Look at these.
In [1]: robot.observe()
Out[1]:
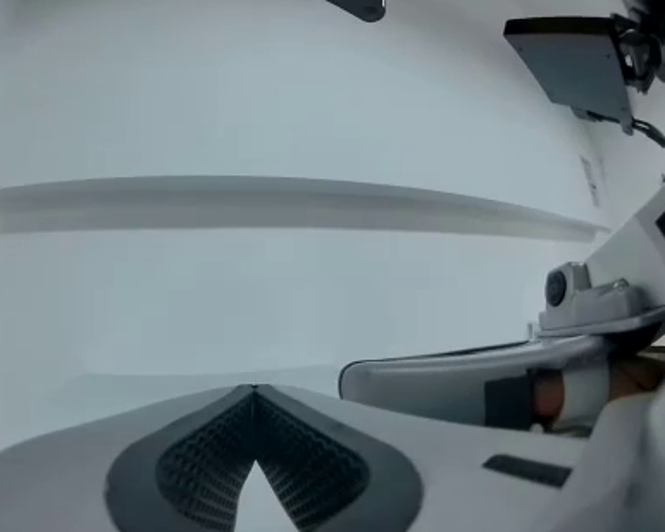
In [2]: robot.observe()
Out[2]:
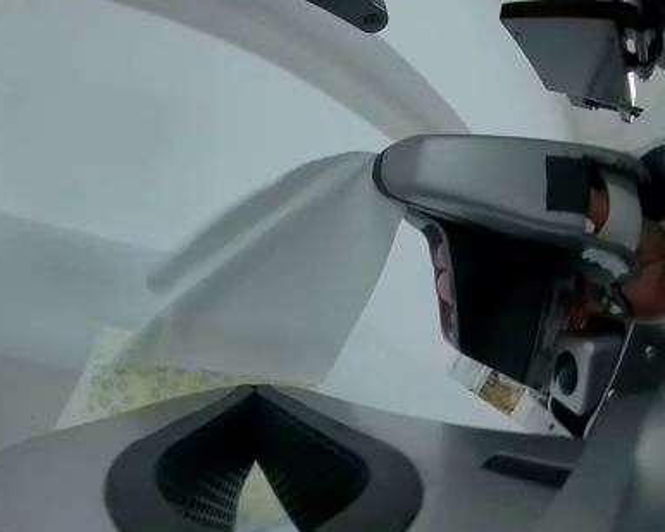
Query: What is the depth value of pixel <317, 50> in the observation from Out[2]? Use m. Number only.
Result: 0.676
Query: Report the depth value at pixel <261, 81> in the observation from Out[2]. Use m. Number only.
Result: 0.609
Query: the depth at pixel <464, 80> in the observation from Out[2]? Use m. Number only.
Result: 0.897
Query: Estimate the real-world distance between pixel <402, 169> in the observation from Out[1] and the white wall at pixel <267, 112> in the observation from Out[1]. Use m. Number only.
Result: 0.634
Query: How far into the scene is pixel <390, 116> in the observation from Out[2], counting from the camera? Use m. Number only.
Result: 0.929
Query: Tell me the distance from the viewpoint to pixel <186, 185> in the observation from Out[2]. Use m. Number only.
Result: 0.576
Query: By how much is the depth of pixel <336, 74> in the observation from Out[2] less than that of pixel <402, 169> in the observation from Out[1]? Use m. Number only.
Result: 0.425
